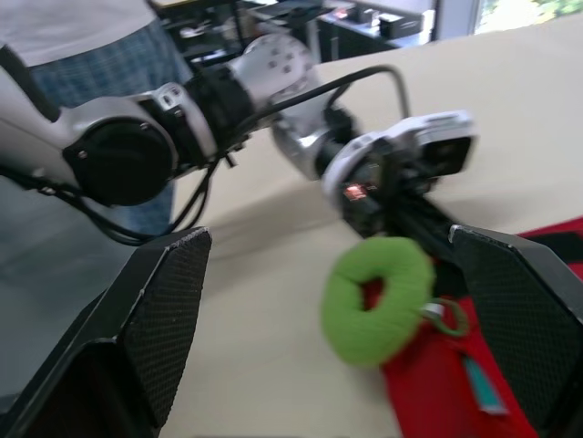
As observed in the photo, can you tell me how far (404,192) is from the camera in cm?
25.1

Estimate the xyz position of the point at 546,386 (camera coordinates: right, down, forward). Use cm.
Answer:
(4.6, 3.1, 6.5)

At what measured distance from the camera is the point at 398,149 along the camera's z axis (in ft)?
0.84

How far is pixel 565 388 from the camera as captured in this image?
6.1cm

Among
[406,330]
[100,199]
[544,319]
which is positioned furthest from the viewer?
[100,199]

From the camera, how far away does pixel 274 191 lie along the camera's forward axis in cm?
37.2

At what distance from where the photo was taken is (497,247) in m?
0.08

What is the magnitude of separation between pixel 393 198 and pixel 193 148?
0.16 meters

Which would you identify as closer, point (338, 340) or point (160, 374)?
point (160, 374)

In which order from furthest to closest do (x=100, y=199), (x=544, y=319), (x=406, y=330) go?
(x=100, y=199) → (x=406, y=330) → (x=544, y=319)

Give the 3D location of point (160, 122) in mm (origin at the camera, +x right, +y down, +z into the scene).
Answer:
(-103, -75, 271)

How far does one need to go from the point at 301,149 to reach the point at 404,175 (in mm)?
92

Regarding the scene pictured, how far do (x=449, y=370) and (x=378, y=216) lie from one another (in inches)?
4.13

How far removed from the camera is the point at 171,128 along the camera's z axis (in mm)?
274

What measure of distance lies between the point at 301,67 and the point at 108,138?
6.60 inches

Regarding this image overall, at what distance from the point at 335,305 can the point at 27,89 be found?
24.2 centimetres

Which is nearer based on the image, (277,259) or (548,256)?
(548,256)

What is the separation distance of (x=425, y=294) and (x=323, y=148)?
5.73 inches

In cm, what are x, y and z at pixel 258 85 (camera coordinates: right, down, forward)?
(-3.1, -11.3, 29.8)

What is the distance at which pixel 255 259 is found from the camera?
0.997 ft

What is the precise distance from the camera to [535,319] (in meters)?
0.07

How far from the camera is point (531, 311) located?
0.223 ft
